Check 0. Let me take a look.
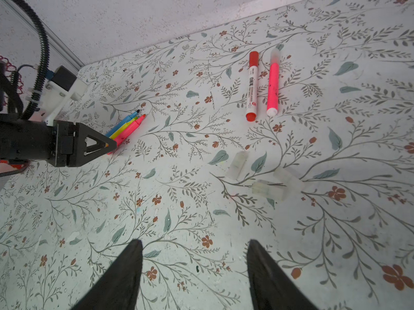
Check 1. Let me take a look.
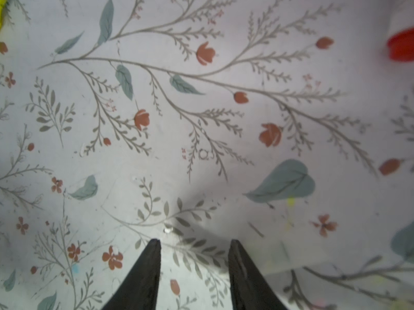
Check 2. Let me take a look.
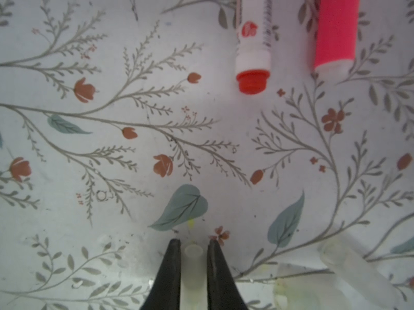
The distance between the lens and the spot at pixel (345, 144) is 4.1 inches.
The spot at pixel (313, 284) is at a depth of 4.3 inches.
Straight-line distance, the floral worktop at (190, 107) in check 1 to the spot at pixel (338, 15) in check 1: 3.2 inches.
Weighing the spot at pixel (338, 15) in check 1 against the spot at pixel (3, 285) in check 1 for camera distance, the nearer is the spot at pixel (338, 15) in check 1.
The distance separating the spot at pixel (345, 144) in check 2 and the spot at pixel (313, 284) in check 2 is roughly 3.1 inches.
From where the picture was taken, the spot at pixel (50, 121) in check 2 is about 3.4 inches away.
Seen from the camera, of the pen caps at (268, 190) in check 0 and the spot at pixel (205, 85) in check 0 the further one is the spot at pixel (205, 85) in check 0.
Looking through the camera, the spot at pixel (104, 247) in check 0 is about 11.0 inches away.
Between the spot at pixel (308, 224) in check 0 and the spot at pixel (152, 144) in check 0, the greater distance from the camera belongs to the spot at pixel (152, 144) in check 0.
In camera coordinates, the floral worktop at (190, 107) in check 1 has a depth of 4.0 inches.
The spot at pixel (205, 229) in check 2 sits 3.9 inches from the camera.
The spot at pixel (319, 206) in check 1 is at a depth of 3.6 inches.
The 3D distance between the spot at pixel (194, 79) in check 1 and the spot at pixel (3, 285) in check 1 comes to 9.4 inches.
